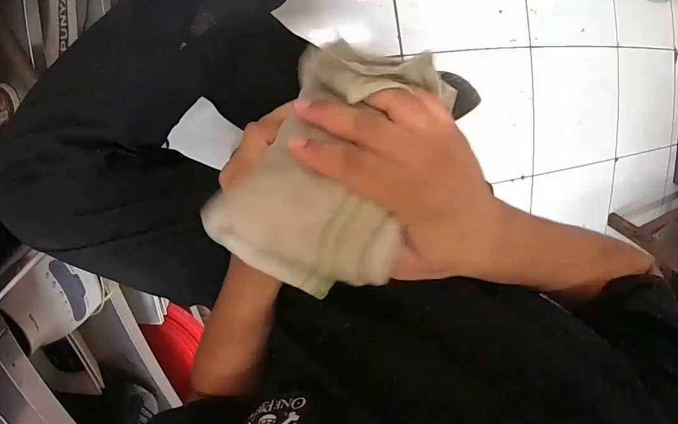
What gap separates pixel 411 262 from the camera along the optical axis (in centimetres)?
22.1

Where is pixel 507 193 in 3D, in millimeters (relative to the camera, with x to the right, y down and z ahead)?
(517, -51, 1102)

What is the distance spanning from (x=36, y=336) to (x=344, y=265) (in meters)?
0.51

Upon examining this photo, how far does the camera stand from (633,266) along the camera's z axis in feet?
0.92

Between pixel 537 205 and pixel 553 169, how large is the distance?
124mm

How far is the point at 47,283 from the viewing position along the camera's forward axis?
445 millimetres

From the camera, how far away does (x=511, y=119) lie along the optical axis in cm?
102.9

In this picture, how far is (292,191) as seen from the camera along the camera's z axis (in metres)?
0.21

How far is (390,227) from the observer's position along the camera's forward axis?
20.6 centimetres

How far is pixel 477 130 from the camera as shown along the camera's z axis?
104.0cm

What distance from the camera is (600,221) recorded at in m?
1.20

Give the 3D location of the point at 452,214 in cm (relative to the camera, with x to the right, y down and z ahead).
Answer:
(6.9, 0.2, 22.8)

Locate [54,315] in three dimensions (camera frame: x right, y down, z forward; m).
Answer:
(-0.426, 0.167, 0.454)

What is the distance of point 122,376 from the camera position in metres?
0.62
